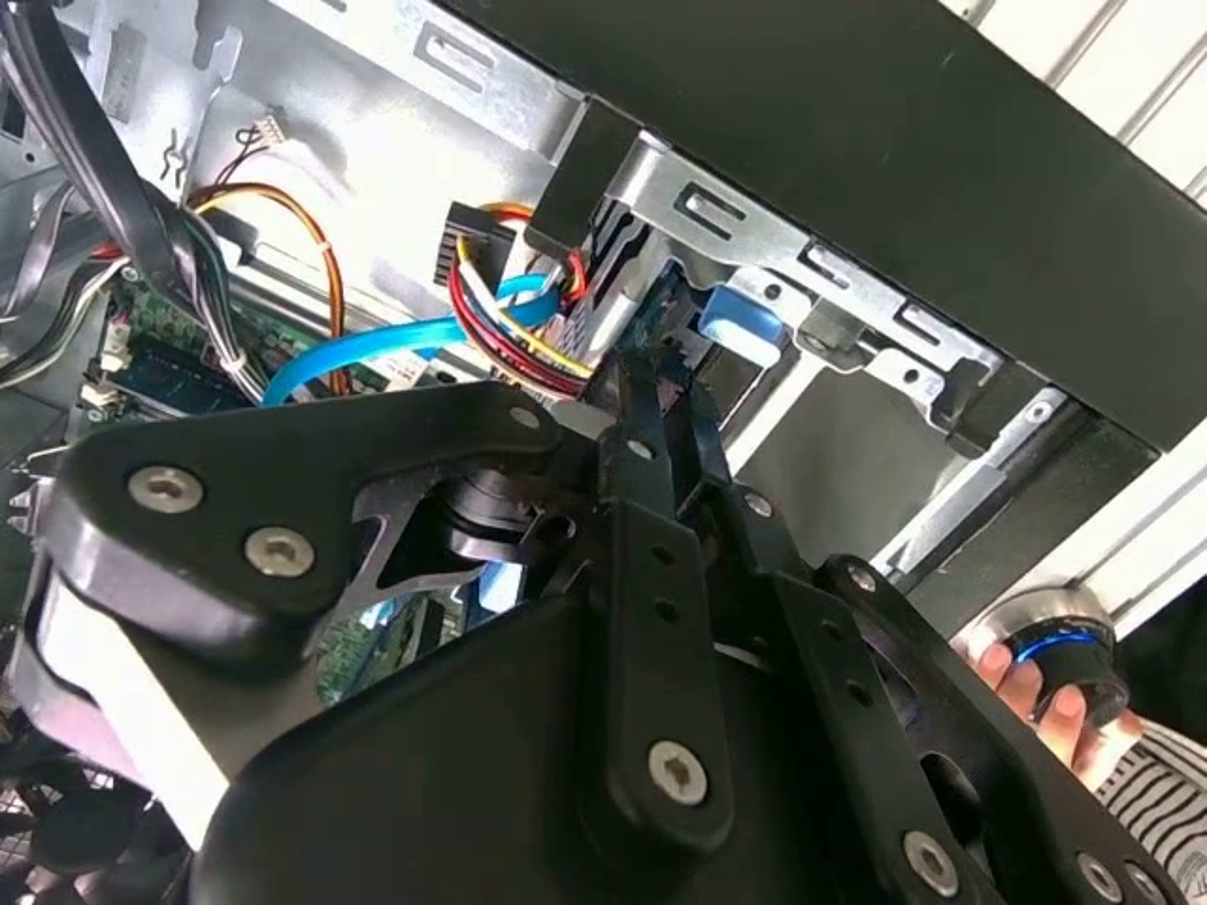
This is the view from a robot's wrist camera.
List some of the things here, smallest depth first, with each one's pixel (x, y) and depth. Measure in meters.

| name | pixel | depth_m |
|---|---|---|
| blue plastic latch | [730, 319] | 0.143 |
| multicolored wire bundle | [508, 345] | 0.162 |
| blue flat cable | [440, 332] | 0.202 |
| black cable bundle | [44, 234] | 0.206 |
| black cable bundle | [178, 257] | 0.211 |
| green circuit board | [280, 342] | 0.253 |
| small white connector | [270, 129] | 0.271 |
| small white connector | [115, 361] | 0.285 |
| small white connector | [100, 396] | 0.294 |
| black cable bundle | [70, 315] | 0.296 |
| small white connector | [117, 334] | 0.296 |
| black computer fan | [72, 832] | 0.323 |

